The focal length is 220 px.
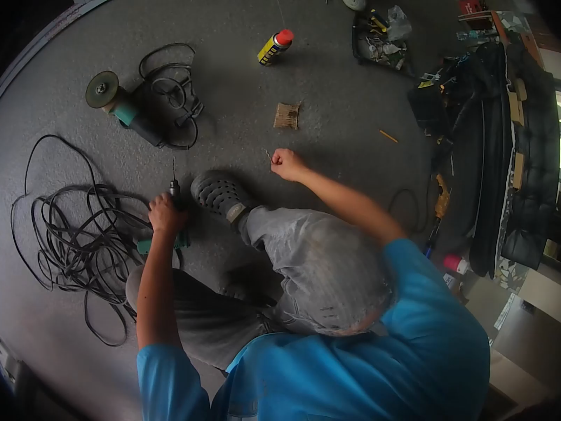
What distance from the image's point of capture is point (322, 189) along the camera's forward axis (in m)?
0.434

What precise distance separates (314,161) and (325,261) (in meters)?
0.522

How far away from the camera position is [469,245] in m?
1.280

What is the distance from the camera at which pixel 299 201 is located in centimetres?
71.6

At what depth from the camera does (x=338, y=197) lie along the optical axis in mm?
398

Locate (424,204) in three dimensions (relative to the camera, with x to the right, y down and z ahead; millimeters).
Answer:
(773, -39, 974)

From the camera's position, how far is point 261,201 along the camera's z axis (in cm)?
62.9

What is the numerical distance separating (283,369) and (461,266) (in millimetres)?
1655

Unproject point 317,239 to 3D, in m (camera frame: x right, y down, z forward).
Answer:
(0.040, 0.031, 0.231)

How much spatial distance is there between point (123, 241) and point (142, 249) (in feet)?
0.223

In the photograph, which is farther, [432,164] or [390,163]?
[432,164]

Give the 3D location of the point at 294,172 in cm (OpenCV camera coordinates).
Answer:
(3.2, -8.8, 49.2)

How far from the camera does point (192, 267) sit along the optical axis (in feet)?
2.023

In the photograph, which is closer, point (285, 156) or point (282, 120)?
point (285, 156)

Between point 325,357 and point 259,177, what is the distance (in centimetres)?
51.0

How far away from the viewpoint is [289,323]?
1.187ft

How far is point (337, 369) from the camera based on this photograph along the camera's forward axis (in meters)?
0.179

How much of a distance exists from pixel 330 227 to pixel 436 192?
113.6 cm

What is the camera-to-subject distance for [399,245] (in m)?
0.269

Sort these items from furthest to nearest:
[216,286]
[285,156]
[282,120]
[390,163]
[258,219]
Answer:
[390,163], [216,286], [282,120], [285,156], [258,219]

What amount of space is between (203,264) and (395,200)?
2.752 ft

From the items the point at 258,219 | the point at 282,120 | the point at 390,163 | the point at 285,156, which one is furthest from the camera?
the point at 390,163
